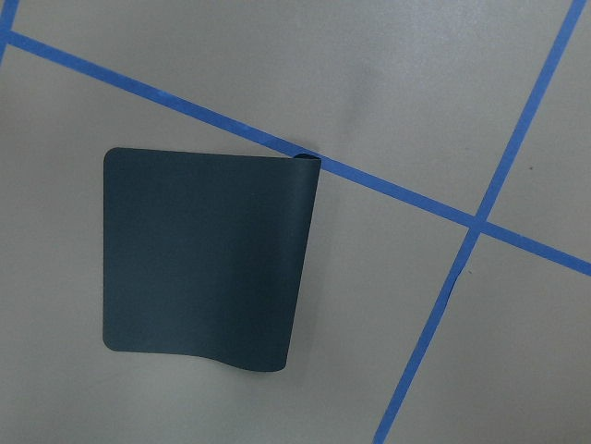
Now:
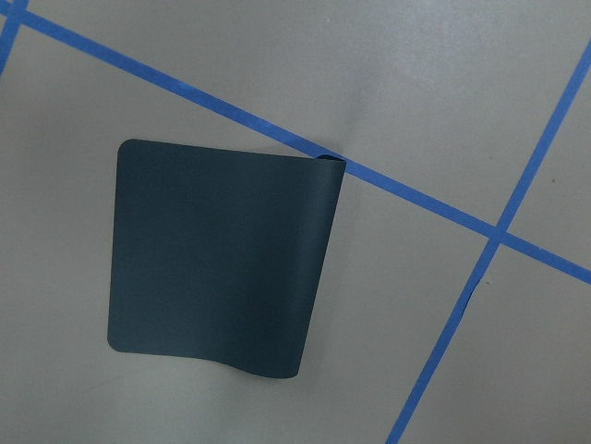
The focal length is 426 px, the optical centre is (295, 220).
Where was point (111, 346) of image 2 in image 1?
[106, 346]
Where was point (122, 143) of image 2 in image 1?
[107, 152]
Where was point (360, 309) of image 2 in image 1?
[344, 302]
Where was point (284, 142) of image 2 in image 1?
[262, 144]
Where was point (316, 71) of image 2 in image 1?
[289, 73]
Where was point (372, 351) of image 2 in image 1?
[358, 343]
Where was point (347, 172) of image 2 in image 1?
[324, 169]
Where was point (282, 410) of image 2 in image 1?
[273, 403]
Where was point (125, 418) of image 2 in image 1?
[123, 414]
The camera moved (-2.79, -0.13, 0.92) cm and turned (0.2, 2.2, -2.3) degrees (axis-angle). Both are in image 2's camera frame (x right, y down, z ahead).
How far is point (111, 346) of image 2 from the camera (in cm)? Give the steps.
Same point in image 1: (106, 346)
Lens distortion: small
With the camera's turn undone = (106, 346) rotated by (-0.2, -2.2, 2.3) degrees = (81, 342)
Parallax in x = 81 - 111 = -30 px
Pixels from centre = 81 - 295 = -214 px
Depth = (focal length * move right - pixels from centre * move ahead) / parallax = (426 * (-2.79) - (-214) * 0.92) / (-30) = (-1188.54 - (-196.88)) / (-30) = -991.66 / (-30) = 33.1 cm
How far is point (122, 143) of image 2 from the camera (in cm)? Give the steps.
Same point in image 1: (107, 152)
Lens distortion: small
With the camera's turn undone = (107, 152) rotated by (-0.2, -2.2, 2.3) degrees = (90, 144)
Parallax in x = 90 - 122 = -32 px
Pixels from centre = 90 - 295 = -205 px
Depth = (focal length * move right - pixels from centre * move ahead) / parallax = (426 * (-2.79) - (-205) * 0.92) / (-32) = (-1188.54 - (-188.6)) / (-32) = -999.94 / (-32) = 31.2 cm
